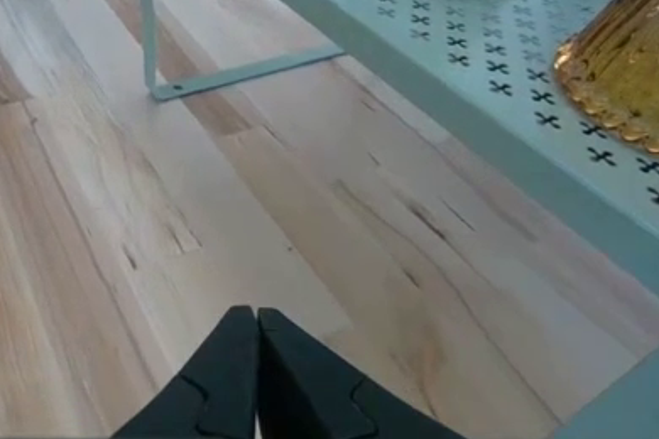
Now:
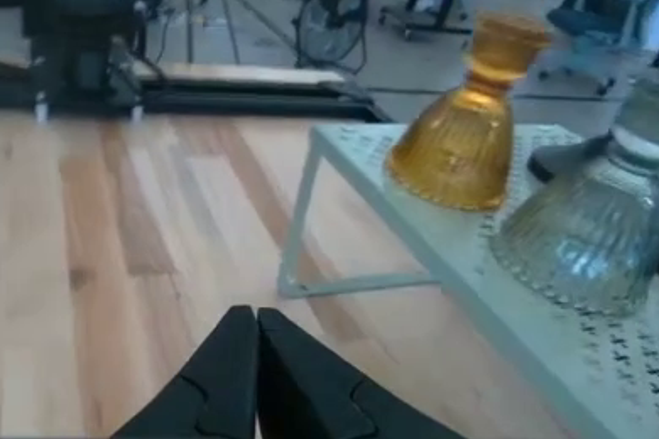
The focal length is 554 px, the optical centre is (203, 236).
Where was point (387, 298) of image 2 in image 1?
[275, 83]
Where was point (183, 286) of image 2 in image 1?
[38, 111]
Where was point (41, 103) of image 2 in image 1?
out of view
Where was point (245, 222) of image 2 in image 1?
[109, 32]
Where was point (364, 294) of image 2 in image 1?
[248, 84]
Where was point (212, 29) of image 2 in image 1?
out of view
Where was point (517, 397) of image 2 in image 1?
[417, 156]
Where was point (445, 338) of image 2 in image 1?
[339, 113]
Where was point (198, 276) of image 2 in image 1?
[56, 97]
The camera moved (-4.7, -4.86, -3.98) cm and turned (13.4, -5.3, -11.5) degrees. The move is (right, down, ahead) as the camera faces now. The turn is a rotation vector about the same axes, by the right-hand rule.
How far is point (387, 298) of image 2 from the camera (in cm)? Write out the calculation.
In image 1: (275, 83)
Lens distortion: small
Without the rotation = (275, 83) rotated by (-13.4, 5.3, 11.5) degrees = (341, 236)
Disparity in y = 236 - 298 = -62 px
Pixels from centre = 236 - 236 = 0 px
Depth = (focal length × move down - pixels from centre × move ahead) / disparity = (554 × (-4.86) - 0 × (-3.98)) / (-62) = (-2692.44 - 0) / (-62) = -2692.44 / (-62) = 43.4 cm
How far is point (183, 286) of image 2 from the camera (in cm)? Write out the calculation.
In image 1: (38, 111)
Lens distortion: small
Without the rotation = (38, 111) rotated by (-13.4, 5.3, 11.5) degrees = (110, 219)
Disparity in x = 110 - 183 = -73 px
Pixels from centre = 110 - 203 = -93 px
Depth = (focal length × move right - pixels from centre × move ahead) / disparity = (554 × (-4.7) - (-93) × (-3.98)) / (-73) = (-2603.8 - 370.14) / (-73) = -2973.94 / (-73) = 40.7 cm
